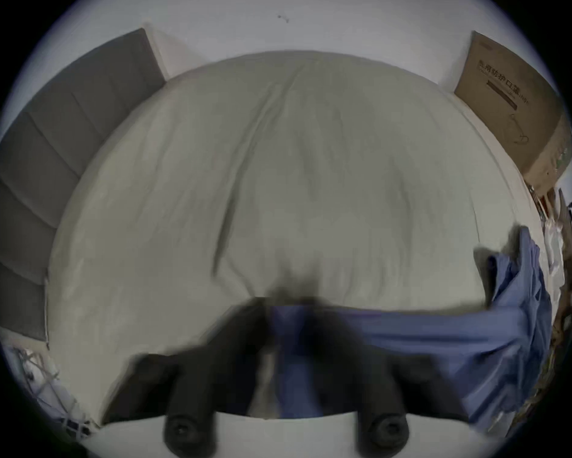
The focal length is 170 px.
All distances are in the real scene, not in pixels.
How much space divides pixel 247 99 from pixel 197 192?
18.9cm

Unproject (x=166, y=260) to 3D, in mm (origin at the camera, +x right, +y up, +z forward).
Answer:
(-98, -26, 119)

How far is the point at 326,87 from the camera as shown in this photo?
0.226m

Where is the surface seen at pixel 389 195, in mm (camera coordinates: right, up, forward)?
(89, 29, 130)

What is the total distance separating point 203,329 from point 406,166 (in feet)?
0.752

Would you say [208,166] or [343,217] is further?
[208,166]

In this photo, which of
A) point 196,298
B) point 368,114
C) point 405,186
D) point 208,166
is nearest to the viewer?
point 196,298

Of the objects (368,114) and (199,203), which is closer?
(199,203)

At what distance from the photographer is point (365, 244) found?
0.115 meters

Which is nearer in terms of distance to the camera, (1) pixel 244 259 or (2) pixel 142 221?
(1) pixel 244 259

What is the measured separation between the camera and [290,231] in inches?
4.82

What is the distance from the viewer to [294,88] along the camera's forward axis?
0.227 metres

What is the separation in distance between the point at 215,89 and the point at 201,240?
1.132 ft

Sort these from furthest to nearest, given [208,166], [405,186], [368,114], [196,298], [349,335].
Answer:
[368,114], [208,166], [405,186], [196,298], [349,335]

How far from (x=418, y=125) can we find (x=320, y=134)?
17.3cm

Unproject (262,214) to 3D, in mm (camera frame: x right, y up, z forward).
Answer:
(-18, 11, 130)

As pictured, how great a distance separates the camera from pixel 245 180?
0.475 feet

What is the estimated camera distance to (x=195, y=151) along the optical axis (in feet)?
0.561

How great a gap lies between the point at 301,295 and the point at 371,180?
0.368 ft

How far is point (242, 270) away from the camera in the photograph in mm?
113

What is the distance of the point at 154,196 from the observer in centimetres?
14.9

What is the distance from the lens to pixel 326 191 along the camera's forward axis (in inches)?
5.28

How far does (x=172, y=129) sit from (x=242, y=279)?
10.46 inches
